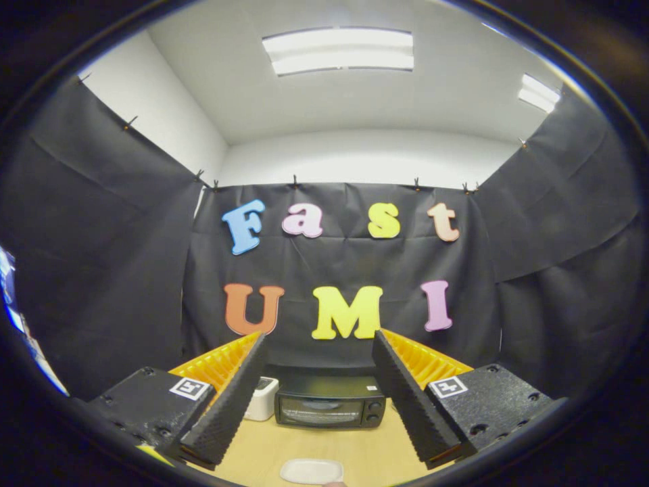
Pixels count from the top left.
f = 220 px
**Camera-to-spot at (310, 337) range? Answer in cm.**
95.0 centimeters.

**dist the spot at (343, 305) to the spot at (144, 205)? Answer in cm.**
115.2 centimeters.

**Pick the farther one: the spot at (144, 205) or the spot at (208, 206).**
The spot at (208, 206).

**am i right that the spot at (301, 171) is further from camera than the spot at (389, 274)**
Yes.

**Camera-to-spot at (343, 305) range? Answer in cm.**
105.2 centimeters.

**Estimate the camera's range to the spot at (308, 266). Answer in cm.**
116.3 centimeters.

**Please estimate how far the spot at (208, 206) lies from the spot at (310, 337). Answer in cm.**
111.3 centimeters.

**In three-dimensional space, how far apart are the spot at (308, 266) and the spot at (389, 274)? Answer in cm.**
43.4 centimeters.

